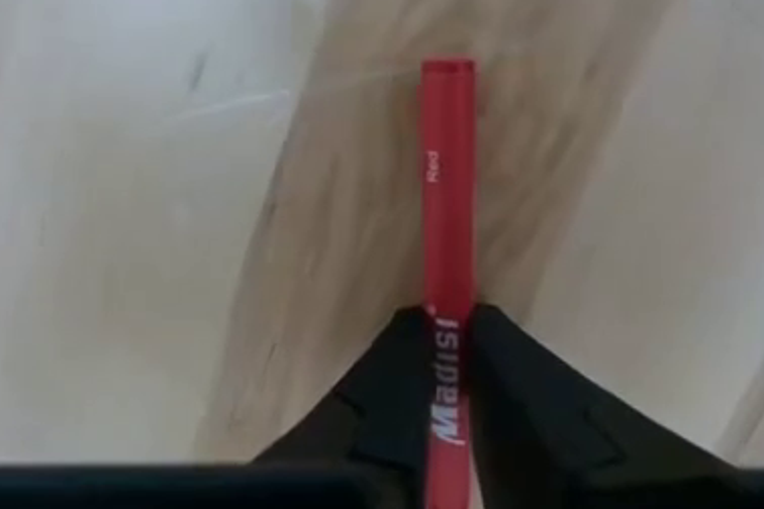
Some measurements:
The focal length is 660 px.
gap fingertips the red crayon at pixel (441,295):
2.0 centimetres
